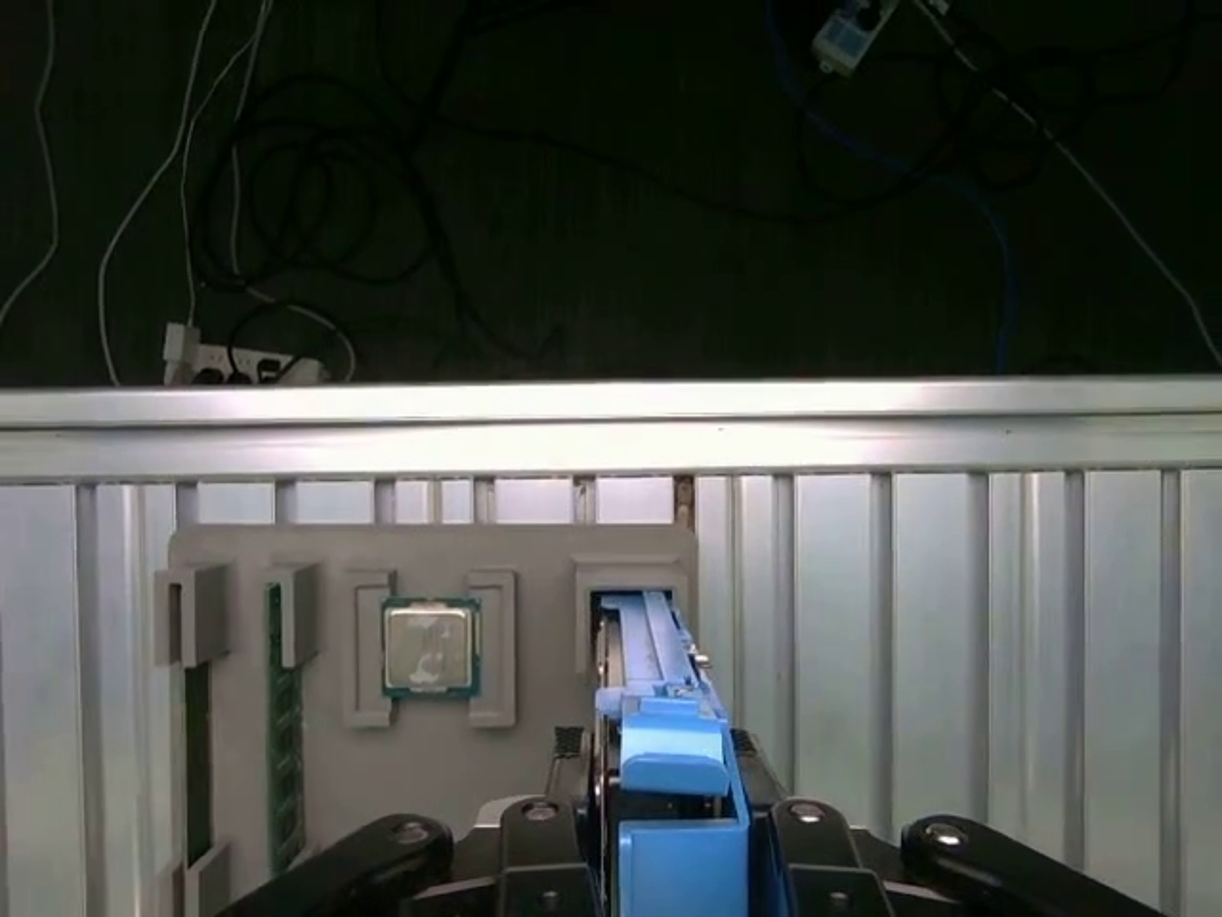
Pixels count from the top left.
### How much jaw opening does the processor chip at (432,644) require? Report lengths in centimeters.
About 3.6 cm.

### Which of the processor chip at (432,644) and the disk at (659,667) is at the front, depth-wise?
The disk.

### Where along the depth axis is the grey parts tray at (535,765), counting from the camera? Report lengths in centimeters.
About 29.5 cm.

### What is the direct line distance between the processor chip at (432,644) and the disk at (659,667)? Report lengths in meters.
About 0.130 m.

